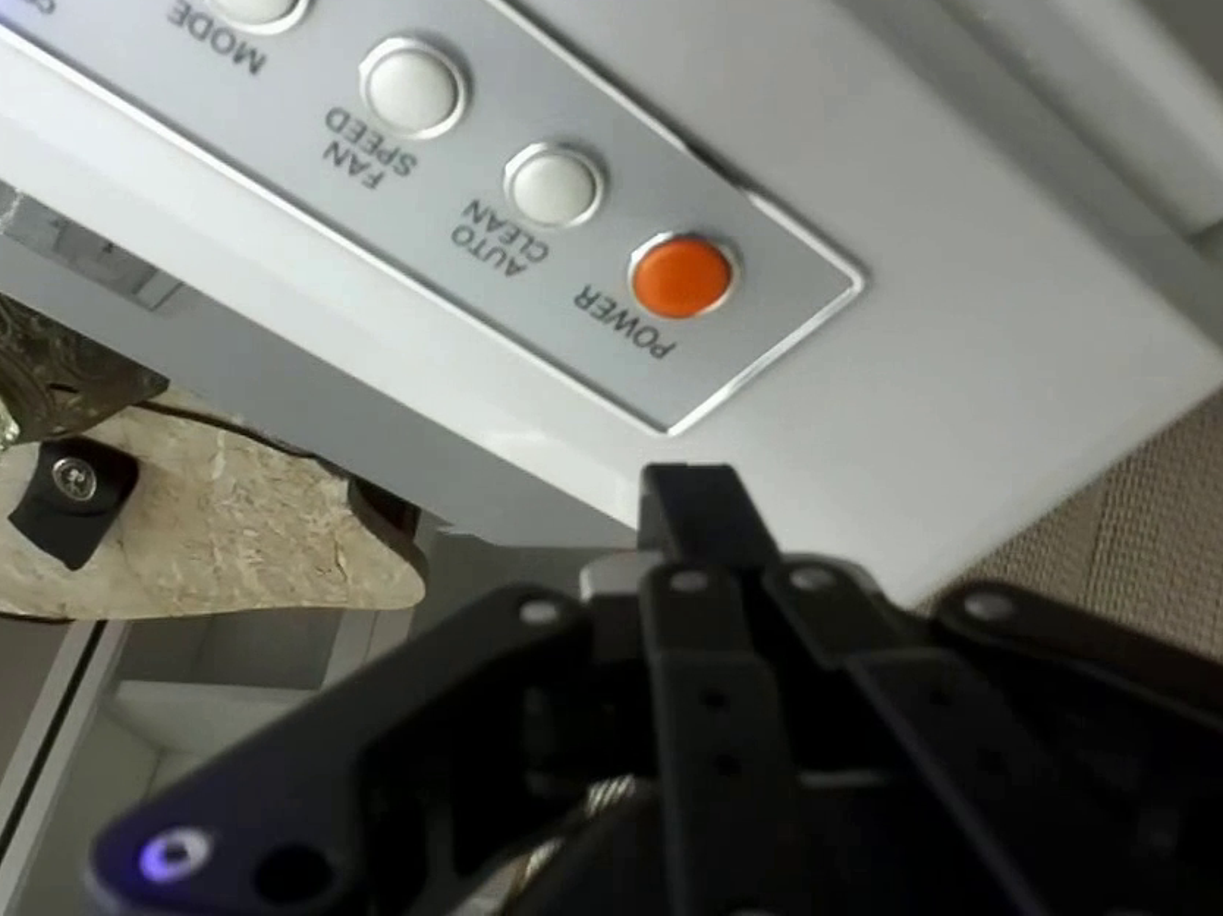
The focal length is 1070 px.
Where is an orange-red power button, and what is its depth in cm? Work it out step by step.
Pixel: (681, 268)
Opposite edges: (632, 289), (730, 265)
Apparent size = sqrt((730 - 632)^2 + (289 - 265)^2) = 101 px
Real size: about 1.6 cm
Depth = focal length * real size / apparent size = 1070 * 1.6 / 101 = 17.0 cm
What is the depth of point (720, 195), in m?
0.168
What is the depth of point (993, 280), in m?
0.177
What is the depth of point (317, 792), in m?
0.092
